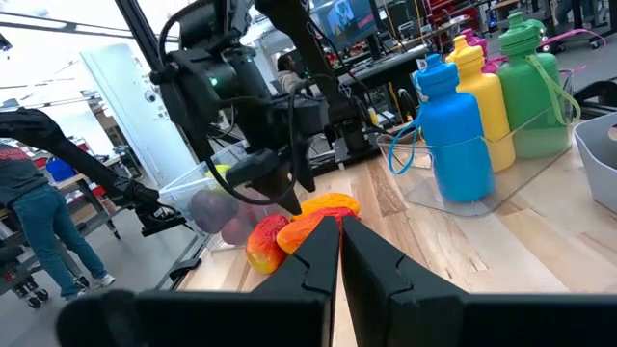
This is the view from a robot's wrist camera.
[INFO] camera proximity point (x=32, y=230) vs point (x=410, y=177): Point (x=410, y=177).
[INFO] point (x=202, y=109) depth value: 32.0 cm.
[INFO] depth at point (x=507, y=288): 27.9 cm.
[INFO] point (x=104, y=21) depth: 346.3 cm.
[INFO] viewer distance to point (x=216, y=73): 32.0 cm.
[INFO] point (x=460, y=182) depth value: 40.3 cm.
